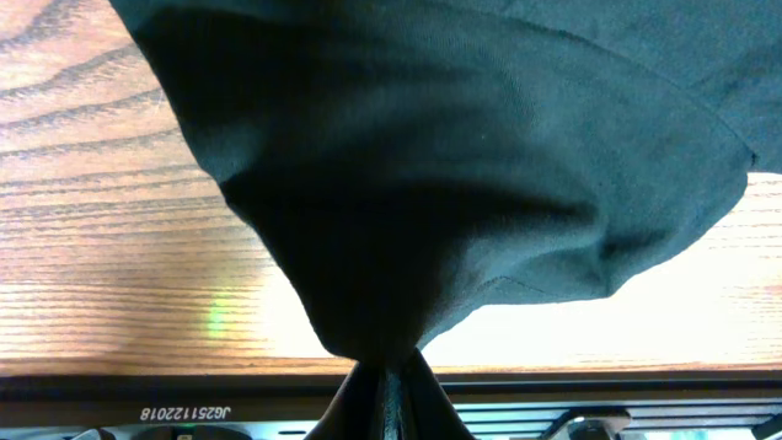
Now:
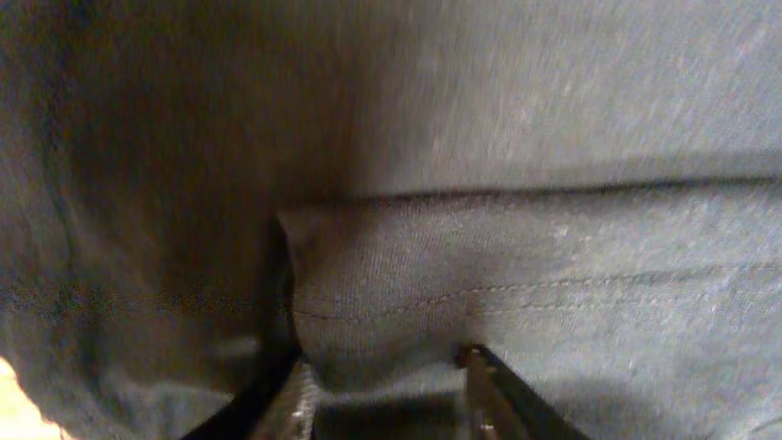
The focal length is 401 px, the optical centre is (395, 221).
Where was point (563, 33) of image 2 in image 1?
out of view
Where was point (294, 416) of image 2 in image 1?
on the gripper
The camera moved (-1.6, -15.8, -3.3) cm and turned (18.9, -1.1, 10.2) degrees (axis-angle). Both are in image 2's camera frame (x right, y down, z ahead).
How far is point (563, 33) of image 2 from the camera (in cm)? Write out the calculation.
Same point in image 1: out of view, so can't triangulate
Estimated depth ~ 7.8 cm
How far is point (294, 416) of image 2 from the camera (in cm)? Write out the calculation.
Same point in image 1: it moves with the camera, so can't triangulate
Estimated depth ~ 7.7 cm
